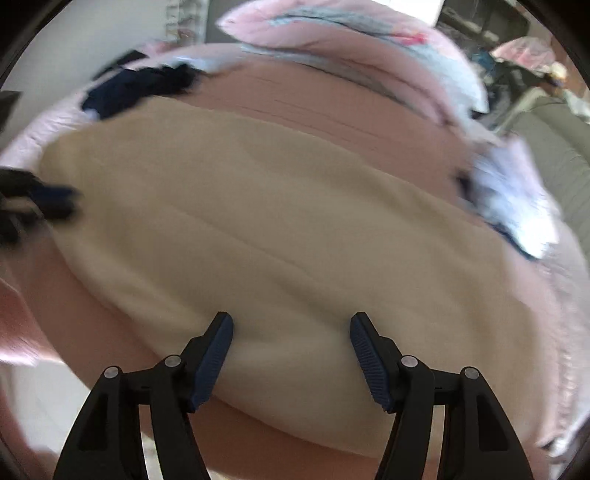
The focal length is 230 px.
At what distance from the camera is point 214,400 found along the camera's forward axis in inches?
4.02

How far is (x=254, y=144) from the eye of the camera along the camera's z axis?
0.682ft

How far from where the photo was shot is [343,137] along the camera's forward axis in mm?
274

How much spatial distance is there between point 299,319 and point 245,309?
0.104 feet

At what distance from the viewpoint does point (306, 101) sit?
33.6 centimetres

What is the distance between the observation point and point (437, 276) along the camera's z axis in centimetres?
15.6

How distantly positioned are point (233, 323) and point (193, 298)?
0.096 ft

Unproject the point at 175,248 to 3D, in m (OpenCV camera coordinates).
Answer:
(-0.080, -0.005, 0.138)

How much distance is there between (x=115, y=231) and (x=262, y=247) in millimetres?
121

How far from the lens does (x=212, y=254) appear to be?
140 mm

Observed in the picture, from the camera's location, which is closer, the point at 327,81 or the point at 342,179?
the point at 342,179

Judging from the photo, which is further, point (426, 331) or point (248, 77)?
point (248, 77)

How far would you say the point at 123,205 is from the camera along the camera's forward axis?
0.496 ft

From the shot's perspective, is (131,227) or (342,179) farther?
(342,179)

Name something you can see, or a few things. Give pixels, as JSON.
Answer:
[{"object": "pale patterned garment", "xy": [516, 207]}]

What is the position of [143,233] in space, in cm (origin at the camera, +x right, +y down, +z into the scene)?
(-11.0, -1.6, 14.0)

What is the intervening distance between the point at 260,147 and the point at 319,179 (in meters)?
0.071

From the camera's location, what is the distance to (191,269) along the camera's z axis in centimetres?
13.3
